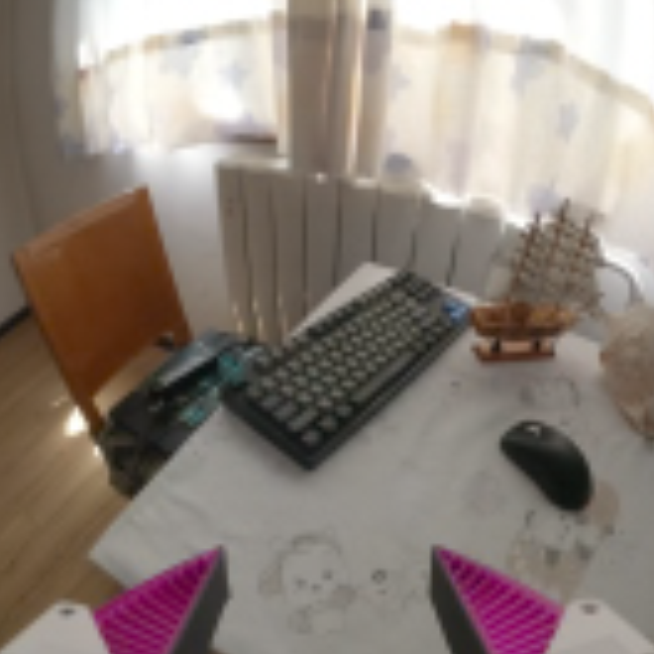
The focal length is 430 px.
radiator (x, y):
(339, 220)
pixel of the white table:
(398, 507)
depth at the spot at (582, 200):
0.729m
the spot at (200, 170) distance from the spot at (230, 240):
0.254m
